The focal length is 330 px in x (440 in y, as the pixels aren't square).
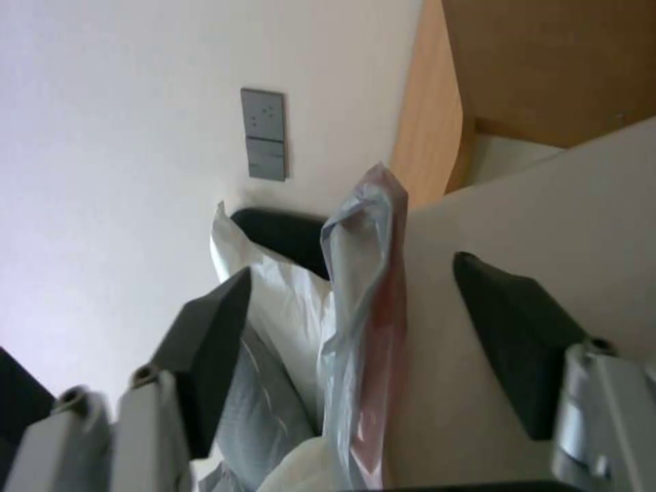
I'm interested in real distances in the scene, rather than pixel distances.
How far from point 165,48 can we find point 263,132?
219 mm

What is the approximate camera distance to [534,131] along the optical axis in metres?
0.29

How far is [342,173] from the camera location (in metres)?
0.77

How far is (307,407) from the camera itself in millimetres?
769

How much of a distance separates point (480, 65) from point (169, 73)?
59.6 cm

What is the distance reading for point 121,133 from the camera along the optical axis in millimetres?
763

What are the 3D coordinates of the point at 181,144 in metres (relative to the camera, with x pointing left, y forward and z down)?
(0.343, 0.764, -0.181)

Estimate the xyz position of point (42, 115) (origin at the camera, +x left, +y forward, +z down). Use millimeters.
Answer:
(662, 753, -230)

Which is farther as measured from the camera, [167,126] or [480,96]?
[167,126]

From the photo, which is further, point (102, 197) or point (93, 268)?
point (93, 268)

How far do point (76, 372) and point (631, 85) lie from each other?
6.948 ft

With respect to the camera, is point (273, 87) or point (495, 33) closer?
point (495, 33)

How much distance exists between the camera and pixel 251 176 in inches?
31.42

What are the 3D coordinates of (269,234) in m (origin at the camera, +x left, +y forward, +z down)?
(0.152, 0.844, -0.028)

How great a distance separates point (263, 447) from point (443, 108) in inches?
22.64

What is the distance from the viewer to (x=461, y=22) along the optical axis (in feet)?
1.23

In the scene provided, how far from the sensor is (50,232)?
1.00 meters

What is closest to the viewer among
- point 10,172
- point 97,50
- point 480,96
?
point 480,96

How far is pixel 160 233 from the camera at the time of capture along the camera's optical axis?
0.95 metres

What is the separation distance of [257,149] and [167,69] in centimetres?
21.2

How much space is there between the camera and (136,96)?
2.309ft

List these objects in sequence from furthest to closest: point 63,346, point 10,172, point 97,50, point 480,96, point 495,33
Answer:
point 63,346, point 10,172, point 97,50, point 495,33, point 480,96

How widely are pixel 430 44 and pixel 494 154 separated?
19.5cm
